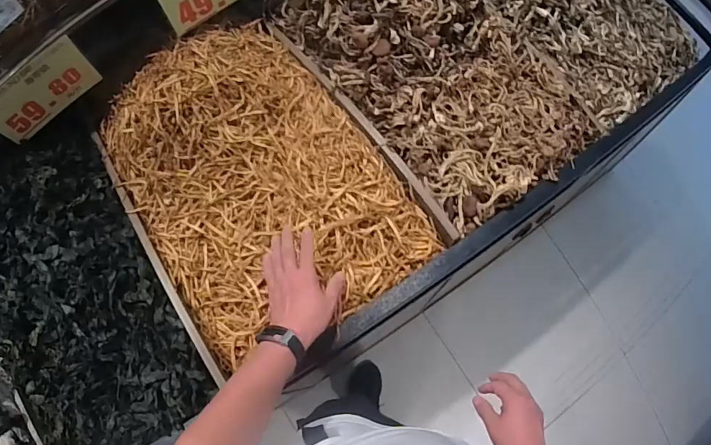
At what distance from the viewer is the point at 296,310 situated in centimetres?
58.8

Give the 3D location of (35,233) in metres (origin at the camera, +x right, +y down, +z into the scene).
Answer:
(-0.542, -0.003, 0.614)

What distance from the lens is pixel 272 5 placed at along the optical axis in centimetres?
83.2

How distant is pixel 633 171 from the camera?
147.6cm

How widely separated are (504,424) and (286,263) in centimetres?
38.5

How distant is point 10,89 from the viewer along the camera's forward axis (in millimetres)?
564

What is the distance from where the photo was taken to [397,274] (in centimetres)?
71.6

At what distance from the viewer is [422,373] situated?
1526 mm

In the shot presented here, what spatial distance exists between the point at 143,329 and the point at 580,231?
5.073 feet

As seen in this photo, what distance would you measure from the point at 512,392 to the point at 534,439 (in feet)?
0.26

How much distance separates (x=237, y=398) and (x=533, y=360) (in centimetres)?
144.8

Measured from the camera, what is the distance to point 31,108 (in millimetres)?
630

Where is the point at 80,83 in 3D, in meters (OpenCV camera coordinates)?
(-0.496, -0.283, 0.682)

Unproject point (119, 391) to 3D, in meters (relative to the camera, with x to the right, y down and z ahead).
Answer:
(-0.392, 0.272, 0.622)

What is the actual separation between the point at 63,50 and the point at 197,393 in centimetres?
62.8

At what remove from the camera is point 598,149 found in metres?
0.80

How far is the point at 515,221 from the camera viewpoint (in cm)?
72.9
